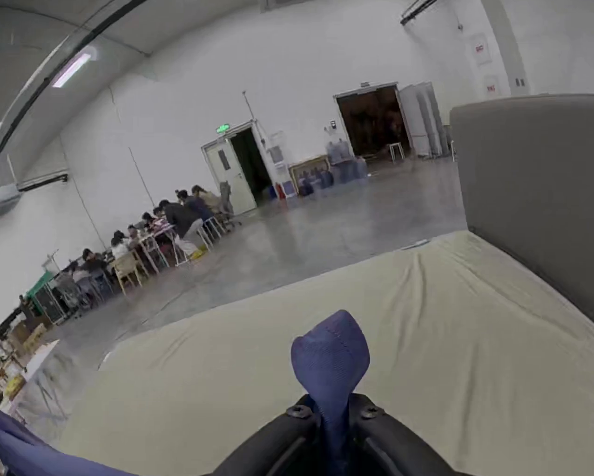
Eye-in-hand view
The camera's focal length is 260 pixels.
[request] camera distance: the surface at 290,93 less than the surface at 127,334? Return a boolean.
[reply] false
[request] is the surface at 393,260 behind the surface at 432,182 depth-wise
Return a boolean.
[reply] false
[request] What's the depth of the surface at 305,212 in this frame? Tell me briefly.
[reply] The surface at 305,212 has a depth from the camera of 15.4 feet.
